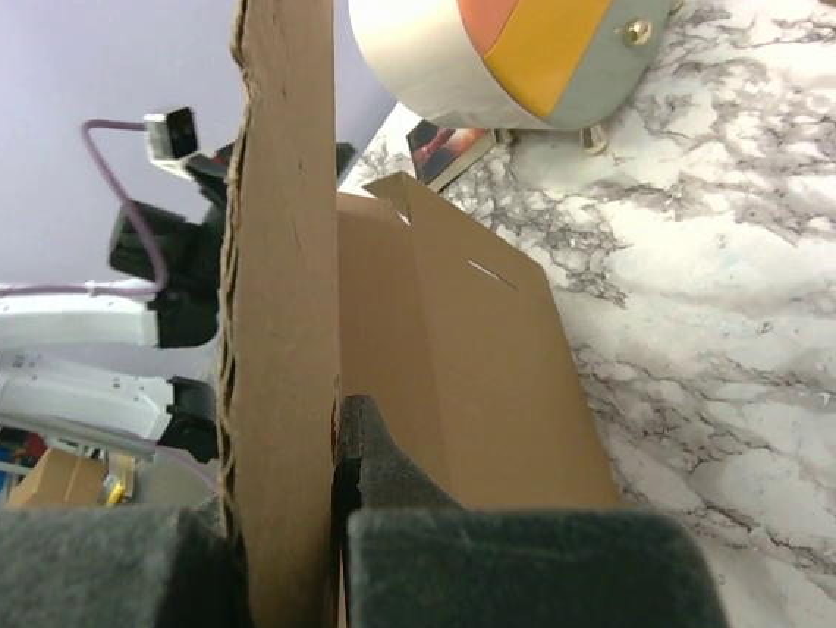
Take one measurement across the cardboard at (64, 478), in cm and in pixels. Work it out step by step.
True size ≈ 12.9 cm
Endpoints: (25, 478), (103, 478)
Size in pixels = 103 - 25 = 78 px
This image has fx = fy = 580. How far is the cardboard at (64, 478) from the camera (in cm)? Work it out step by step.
Distance = focal length × true size / size in pixels = 580 × 12.9 / 78 = 95.9 cm
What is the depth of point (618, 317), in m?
0.469
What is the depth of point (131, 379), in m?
0.690
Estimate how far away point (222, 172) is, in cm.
48.9
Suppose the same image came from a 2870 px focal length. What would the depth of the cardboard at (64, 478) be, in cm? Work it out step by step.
Distance = focal length × true size / size in pixels = 2870 × 12.9 / 78 = 474.7 cm
